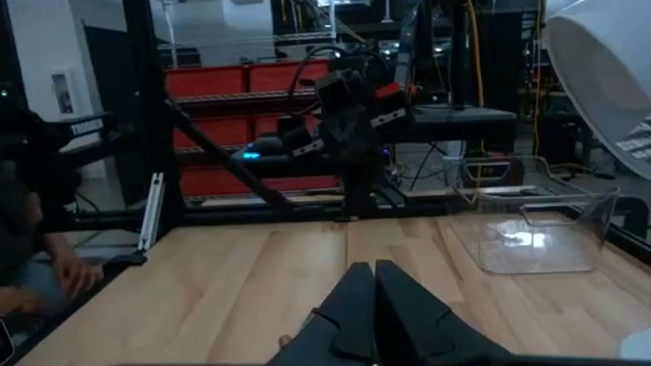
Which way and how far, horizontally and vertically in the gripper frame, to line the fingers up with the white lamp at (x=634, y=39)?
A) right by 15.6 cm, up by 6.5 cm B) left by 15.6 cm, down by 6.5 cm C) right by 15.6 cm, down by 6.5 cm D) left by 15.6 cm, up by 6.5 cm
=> A)
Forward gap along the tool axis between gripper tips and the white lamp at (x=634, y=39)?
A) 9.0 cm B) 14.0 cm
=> B)
